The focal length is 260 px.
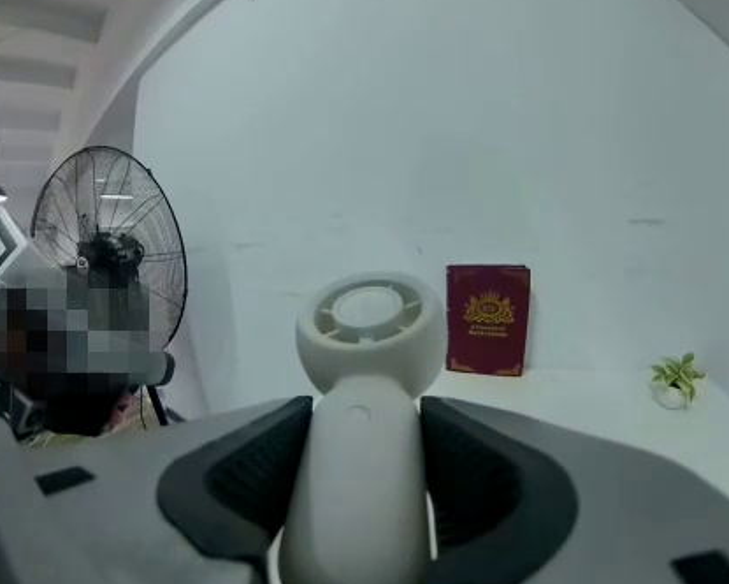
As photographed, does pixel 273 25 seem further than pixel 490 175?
Yes

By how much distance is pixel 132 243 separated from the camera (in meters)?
0.769

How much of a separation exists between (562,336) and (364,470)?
560mm

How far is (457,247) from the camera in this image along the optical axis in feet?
1.721

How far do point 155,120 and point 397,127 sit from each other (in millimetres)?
1261

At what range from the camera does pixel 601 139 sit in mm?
349

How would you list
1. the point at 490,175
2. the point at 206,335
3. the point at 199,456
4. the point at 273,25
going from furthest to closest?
the point at 206,335 > the point at 273,25 > the point at 490,175 > the point at 199,456

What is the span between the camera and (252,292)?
0.808m

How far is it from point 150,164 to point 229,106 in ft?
2.145

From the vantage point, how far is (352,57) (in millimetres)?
513

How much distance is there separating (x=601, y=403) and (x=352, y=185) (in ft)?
2.225

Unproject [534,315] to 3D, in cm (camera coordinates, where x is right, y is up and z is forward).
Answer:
(34.4, -5.4, 48.4)

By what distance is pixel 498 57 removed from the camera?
38.9 cm

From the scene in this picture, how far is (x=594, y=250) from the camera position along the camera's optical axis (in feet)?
1.332

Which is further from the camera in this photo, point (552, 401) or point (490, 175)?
point (490, 175)

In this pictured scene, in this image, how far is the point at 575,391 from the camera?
40.6 cm

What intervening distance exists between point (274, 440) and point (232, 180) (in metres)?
0.884

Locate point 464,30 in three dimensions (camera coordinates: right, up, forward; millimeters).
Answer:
(220, 564, 397)

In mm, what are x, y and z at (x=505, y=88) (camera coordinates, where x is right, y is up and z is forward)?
(286, 403, 404)

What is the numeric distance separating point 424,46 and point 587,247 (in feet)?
1.821

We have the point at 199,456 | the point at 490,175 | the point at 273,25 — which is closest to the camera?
the point at 199,456

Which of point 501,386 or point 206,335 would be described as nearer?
point 501,386

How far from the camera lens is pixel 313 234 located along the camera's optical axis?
666 mm
